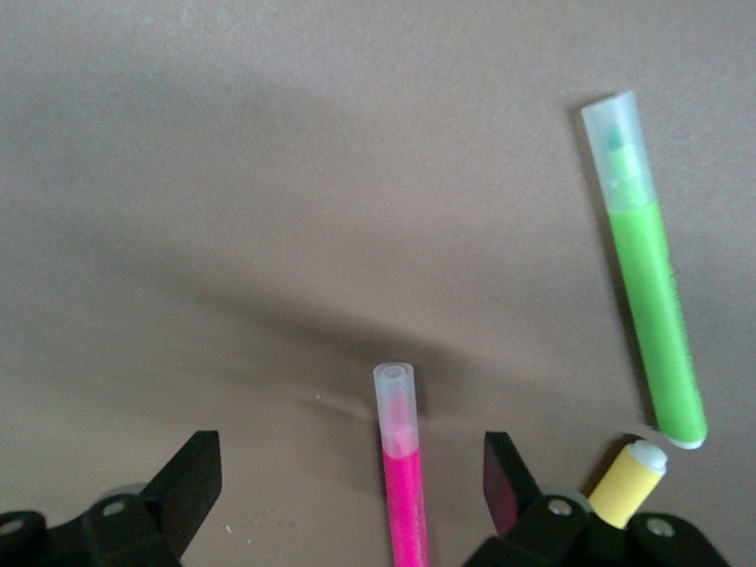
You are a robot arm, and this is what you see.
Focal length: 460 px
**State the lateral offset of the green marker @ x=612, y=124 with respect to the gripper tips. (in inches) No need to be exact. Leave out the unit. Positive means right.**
+3

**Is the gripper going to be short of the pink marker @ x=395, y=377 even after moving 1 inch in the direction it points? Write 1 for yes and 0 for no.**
0

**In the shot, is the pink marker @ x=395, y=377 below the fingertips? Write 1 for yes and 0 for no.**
0

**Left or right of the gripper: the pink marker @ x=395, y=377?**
right

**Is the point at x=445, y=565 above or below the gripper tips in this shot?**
below

